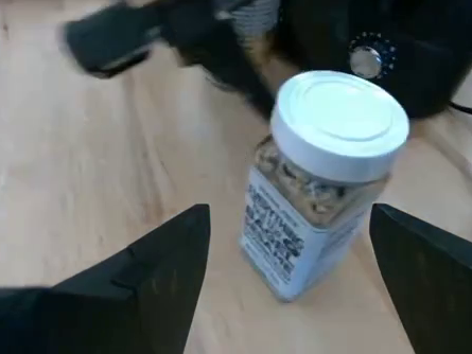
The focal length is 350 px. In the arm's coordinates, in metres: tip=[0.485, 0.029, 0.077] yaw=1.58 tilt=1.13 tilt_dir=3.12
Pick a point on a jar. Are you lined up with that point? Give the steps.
Jar: at (327, 154)
Spot straight below the gripper: (268, 317)
Gap right in the picture ≈ 0.010 m
Gap up in the picture ≈ 0.016 m
Picture right, in the arm's axes = (cos(yaw), sin(yaw)) = (cos(1.58), sin(1.58)) = (-0.009, 1.000)
Picture up, in the arm's axes = (-sin(yaw), cos(yaw)) = (-1.000, -0.009)
Move = gap right × picture right + gap up × picture up = 0.010 × (-0.009, 1.000) + 0.016 × (-1.000, -0.009) = (-0.016, 0.010) m
Target = tip + move = (0.485, 0.029) + (-0.016, 0.010) = (0.469, 0.039) m
Length of the move = √((-0.016)² + 0.010²) = 0.019 m
Lined up (within 0.02 m)? 0.019 < 0.02, so yes
